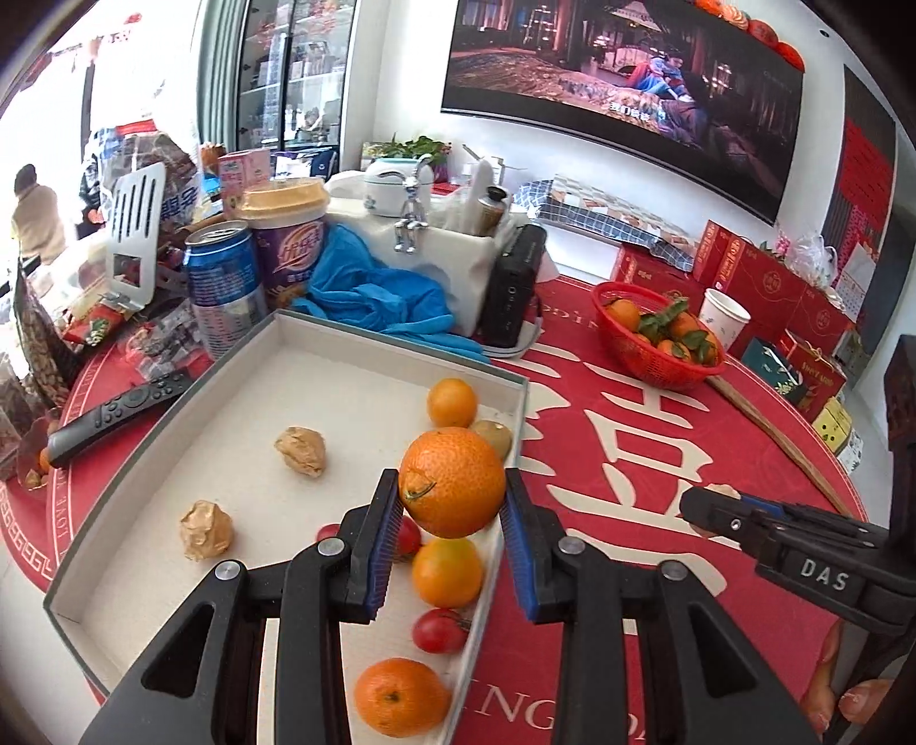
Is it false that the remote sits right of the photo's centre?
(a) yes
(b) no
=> a
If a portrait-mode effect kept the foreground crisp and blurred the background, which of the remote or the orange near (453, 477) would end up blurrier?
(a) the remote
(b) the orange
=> a
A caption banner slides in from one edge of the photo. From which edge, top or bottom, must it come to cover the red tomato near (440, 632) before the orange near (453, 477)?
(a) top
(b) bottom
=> b
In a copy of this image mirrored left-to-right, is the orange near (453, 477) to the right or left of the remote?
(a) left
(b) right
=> a
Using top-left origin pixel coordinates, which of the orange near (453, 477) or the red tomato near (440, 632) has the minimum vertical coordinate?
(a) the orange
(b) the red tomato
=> a
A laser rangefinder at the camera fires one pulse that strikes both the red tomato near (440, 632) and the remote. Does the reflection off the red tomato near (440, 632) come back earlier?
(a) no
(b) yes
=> b
